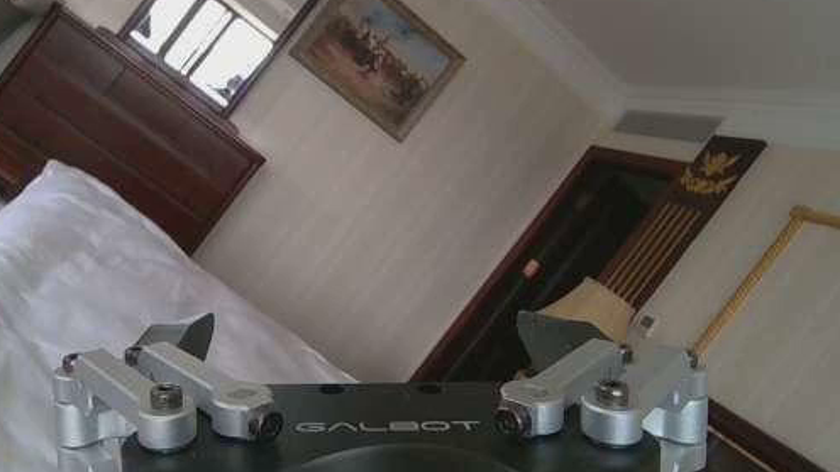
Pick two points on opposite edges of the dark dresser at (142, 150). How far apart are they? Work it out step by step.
Physical size ≈ 112.7 cm
Edge pixels: (16, 58), (224, 210)
Size in pixels = √((224 − 16)² + (210 − 58)²) = 258 px
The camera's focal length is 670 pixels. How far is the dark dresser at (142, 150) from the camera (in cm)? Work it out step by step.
Distance = focal length × physical size / size in pixels = 670 × 112.7 / 258 = 292.7 cm
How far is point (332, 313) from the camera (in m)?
3.844
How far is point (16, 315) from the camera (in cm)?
86.9
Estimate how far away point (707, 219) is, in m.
2.846
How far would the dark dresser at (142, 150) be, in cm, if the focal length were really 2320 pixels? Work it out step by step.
Distance = focal length × physical size / size in pixels = 2320 × 112.7 / 258 = 1013.4 cm
